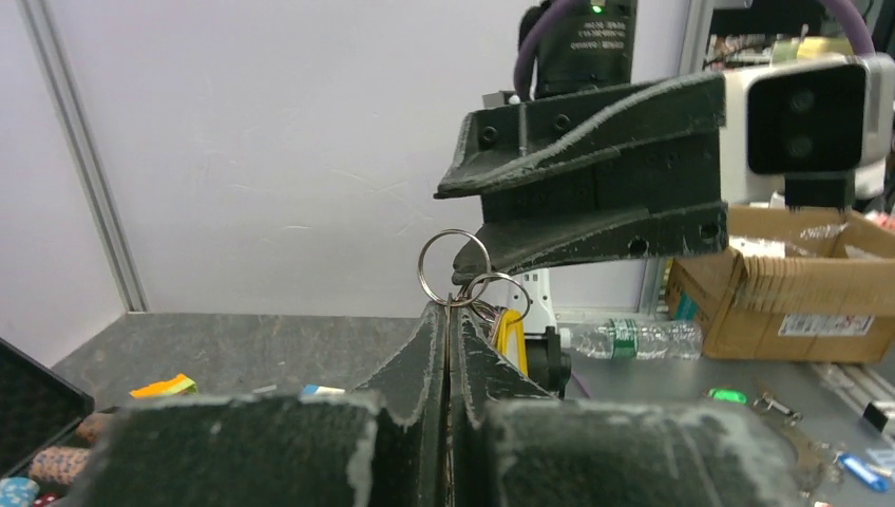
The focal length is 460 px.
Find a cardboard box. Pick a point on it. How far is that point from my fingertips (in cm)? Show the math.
Where the fingertips would meet: pixel (448, 312), depth ≈ 14.9 cm
Cardboard box: pixel (787, 301), depth ≈ 64.8 cm
Ahead = object depth − fingertip depth = 64.8 − 14.9 = 49.9 cm
Right of the fingertips ≈ 47.9 cm
Down from the fingertips ≈ 4.8 cm
Distance = √(ahead² + right² + down²) = √(49.9² + 47.9² + 4.8²) = 69.3 cm
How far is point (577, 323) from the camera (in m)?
0.83
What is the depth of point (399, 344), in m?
0.78
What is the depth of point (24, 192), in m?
0.71
